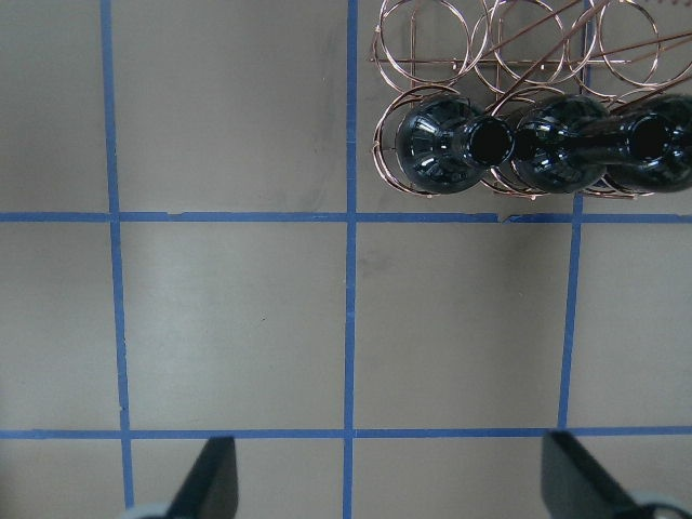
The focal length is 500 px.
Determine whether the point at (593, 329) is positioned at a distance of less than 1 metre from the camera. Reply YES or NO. YES
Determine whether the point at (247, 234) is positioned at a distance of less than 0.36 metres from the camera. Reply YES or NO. NO
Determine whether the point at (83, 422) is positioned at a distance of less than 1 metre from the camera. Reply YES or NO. YES
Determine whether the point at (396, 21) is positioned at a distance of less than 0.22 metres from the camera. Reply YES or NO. NO
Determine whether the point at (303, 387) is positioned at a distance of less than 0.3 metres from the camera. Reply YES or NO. NO
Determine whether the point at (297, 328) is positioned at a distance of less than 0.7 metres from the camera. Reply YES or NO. YES
